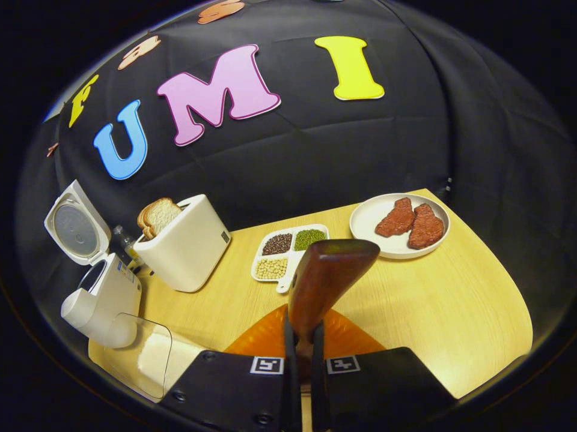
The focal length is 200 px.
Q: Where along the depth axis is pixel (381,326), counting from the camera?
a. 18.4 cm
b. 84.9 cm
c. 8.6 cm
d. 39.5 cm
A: a
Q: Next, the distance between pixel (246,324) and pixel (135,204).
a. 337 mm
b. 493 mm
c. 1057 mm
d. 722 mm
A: d
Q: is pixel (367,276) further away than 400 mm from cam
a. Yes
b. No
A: b
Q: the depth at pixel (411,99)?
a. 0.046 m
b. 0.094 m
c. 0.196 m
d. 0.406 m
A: d
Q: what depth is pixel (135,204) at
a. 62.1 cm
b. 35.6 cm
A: a
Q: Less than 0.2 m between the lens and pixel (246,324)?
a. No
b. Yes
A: a
